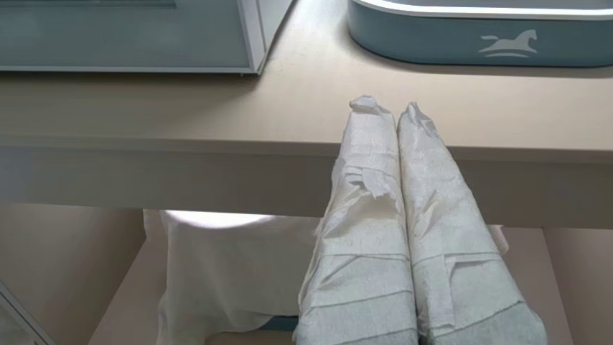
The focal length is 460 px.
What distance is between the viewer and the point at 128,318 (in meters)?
0.878

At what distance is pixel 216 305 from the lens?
77.6 cm

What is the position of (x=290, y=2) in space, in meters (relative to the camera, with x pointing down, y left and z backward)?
(-0.210, 0.020, -0.573)

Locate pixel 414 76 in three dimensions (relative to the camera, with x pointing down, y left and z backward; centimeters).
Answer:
(-9.7, -10.9, -45.8)

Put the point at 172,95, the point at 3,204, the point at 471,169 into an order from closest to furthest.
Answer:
the point at 471,169, the point at 172,95, the point at 3,204

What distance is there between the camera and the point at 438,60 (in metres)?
0.466

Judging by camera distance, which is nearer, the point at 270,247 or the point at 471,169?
the point at 471,169

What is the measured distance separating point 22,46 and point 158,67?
13.9 centimetres

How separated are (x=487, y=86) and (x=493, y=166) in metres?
0.094

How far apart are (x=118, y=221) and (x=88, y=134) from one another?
1.720 feet

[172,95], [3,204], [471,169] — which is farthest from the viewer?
[3,204]

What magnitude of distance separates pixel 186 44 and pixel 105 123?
10.5 centimetres

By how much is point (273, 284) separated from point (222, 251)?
96mm

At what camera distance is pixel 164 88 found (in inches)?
18.95

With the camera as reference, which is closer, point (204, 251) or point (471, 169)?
point (471, 169)

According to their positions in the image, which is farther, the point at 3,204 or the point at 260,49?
the point at 3,204

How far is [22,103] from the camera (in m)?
0.485

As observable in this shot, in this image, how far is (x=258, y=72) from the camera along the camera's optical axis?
18.58 inches

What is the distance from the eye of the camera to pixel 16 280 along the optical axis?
0.699 metres

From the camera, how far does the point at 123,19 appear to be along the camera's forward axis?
17.76 inches

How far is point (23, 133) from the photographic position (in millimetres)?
449

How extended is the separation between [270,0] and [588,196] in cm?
37.2

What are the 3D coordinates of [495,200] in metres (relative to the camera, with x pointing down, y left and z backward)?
(0.026, -0.173, -0.412)
